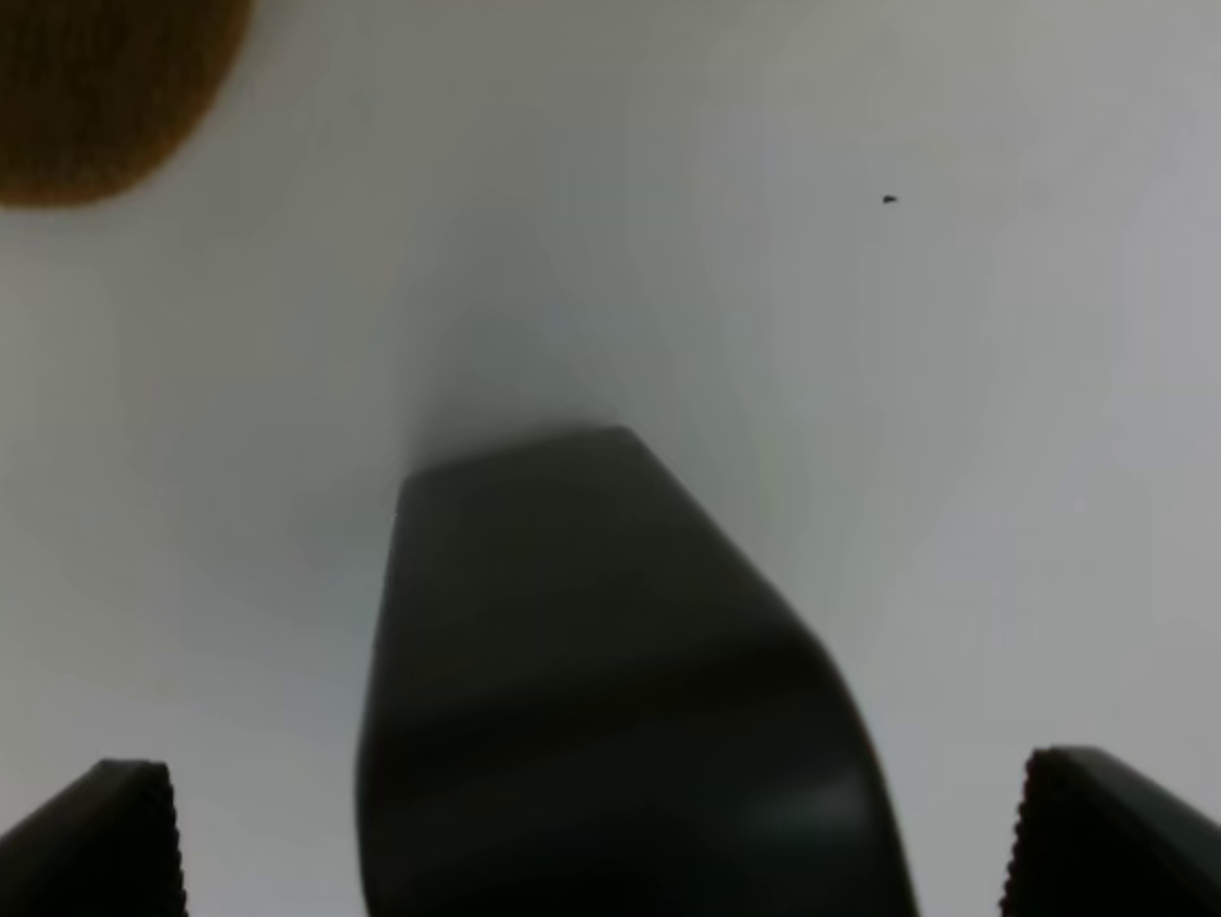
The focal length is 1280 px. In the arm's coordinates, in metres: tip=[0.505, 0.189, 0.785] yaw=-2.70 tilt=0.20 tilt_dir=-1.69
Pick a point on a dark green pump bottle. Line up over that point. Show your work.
Dark green pump bottle: pixel (609, 649)
Going straight down, the gripper lands at: (536, 611)
Gap right in the picture ≈ -0.002 m
Gap up in the picture ≈ 0.025 m (measured parallel to the ground, though from here the point appears below the landing spot)
Picture right, in the arm's axes = (cos(yaw), sin(yaw)) = (cos(-2.70), sin(-2.70)) = (-0.904, -0.427)
Picture up, in the arm's axes = (-sin(yaw), cos(yaw)) = (0.427, -0.904)
Move = gap right · picture right + gap up · picture up = -0.002 · (-0.904, -0.427) + 0.025 · (0.427, -0.904) = (0.012, -0.022) m
New position = tip + move = (0.505, 0.189) + (0.012, -0.022) = (0.517, 0.167) m
Length of the move = √(0.012² + (-0.022)²) = 0.025 m
Already lined up (within 0.02 m)? 0.025 ≥ 0.02, so no
